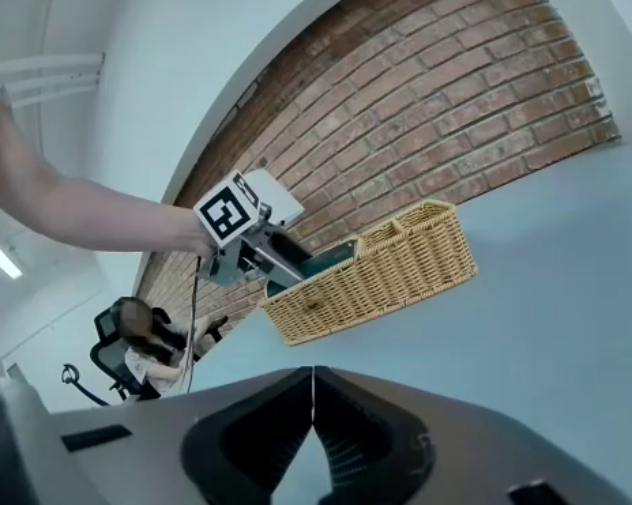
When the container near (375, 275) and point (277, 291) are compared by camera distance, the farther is point (277, 291).
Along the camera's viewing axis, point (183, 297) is 61.4 inches out.
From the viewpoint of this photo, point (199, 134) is 26.5 inches away.
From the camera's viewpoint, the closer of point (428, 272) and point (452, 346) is point (452, 346).
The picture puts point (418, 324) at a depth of 8.1 inches.
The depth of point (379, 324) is 9.7 inches.
